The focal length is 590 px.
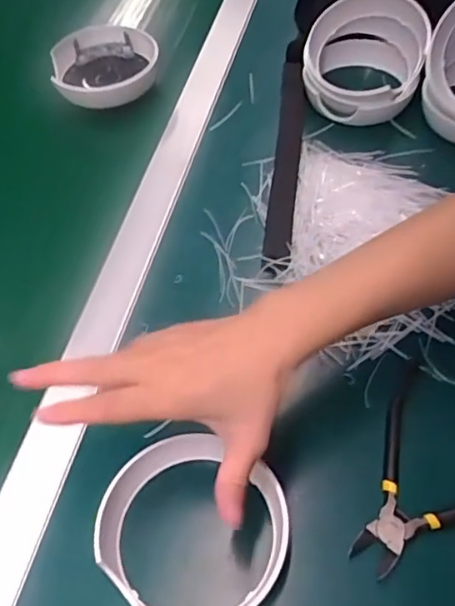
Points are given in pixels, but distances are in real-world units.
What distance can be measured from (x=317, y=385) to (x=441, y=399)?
0.303 feet

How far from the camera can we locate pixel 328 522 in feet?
1.26

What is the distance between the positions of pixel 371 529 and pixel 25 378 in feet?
0.77

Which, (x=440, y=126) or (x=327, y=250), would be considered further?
(x=440, y=126)

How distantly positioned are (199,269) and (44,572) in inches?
10.30

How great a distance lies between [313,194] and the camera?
53.4 centimetres

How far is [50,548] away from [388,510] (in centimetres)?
21.6

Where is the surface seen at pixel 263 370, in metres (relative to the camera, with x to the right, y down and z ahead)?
(0.021, 0.038, 0.334)

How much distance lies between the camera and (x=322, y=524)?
38.4 centimetres

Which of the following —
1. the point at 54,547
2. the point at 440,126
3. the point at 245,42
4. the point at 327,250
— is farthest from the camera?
the point at 245,42

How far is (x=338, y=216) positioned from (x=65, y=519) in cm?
32.6

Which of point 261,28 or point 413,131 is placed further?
point 261,28

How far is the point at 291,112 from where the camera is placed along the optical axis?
24.23 inches

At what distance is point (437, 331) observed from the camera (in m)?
0.46

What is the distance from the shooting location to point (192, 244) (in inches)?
20.68

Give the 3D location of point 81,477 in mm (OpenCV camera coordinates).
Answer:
(-96, 115, 386)

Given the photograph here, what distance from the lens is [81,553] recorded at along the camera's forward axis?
1.206 feet

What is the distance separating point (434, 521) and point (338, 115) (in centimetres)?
40.2

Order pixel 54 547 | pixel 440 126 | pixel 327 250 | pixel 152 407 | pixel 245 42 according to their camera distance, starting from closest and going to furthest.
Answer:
pixel 152 407 < pixel 54 547 < pixel 327 250 < pixel 440 126 < pixel 245 42

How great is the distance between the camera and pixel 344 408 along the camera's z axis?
429mm

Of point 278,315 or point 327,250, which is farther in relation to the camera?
point 327,250

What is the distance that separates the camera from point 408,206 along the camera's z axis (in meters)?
0.53

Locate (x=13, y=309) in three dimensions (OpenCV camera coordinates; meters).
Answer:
(-0.384, 0.012, 1.068)
